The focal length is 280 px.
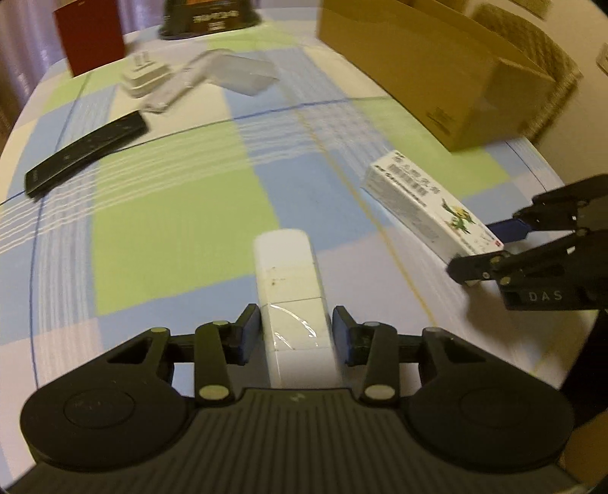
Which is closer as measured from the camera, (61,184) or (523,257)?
(523,257)

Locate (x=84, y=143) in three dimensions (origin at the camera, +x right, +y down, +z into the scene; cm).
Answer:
(-21.8, -10.2, 21.6)

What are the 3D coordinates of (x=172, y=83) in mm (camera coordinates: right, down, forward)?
(-151, -192, 279)

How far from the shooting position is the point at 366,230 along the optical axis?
0.210 m

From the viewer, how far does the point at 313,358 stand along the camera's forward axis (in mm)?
135

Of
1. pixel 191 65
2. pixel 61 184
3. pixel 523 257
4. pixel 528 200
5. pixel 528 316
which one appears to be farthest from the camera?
pixel 191 65

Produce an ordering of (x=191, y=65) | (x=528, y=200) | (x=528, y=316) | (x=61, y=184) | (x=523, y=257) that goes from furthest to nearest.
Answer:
(x=191, y=65)
(x=528, y=200)
(x=61, y=184)
(x=528, y=316)
(x=523, y=257)

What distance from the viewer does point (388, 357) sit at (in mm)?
76

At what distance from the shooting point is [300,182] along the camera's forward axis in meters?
0.228

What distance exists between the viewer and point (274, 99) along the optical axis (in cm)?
28.9

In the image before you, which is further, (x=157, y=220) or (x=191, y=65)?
(x=191, y=65)

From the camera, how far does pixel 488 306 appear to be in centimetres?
18.5

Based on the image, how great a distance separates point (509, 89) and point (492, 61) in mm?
63

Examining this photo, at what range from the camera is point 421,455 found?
0.128ft

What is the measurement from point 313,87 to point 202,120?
14.3cm

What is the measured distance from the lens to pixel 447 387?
57 mm

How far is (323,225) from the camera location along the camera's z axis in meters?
0.208

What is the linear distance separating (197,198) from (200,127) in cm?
9.5

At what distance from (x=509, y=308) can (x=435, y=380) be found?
0.105 meters

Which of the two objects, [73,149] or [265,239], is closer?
[265,239]

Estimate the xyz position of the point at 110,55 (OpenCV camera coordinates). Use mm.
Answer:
(-320, -321, 323)

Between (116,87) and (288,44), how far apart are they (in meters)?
0.278

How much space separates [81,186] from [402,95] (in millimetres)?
374
